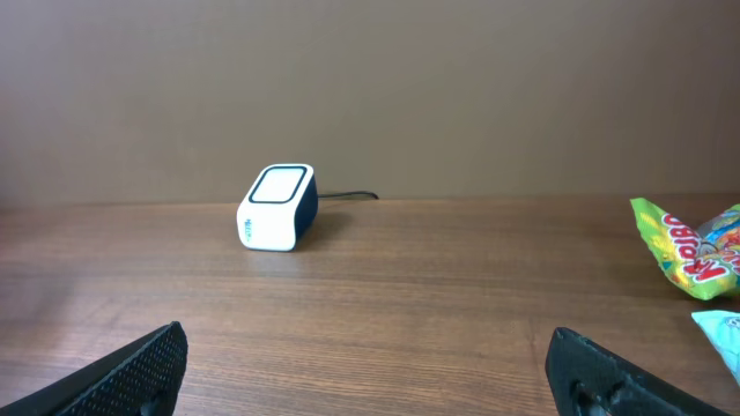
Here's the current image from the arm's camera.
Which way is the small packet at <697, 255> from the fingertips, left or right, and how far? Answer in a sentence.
Measured sideways from the fingers, the position of the small packet at <697, 255> is 31.5cm to the right.
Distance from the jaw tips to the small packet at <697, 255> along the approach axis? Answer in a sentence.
The approach depth from the fingertips to the small packet at <697, 255> is about 23.4cm.
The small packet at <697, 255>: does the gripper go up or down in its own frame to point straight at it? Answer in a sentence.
For pointing at the small packet at <697, 255>, the required vertical shift in the gripper's own frame is down.
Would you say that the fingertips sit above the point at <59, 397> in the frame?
Yes.
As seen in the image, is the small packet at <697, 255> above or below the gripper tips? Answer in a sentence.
In the image, the small packet at <697, 255> is above the gripper tips.
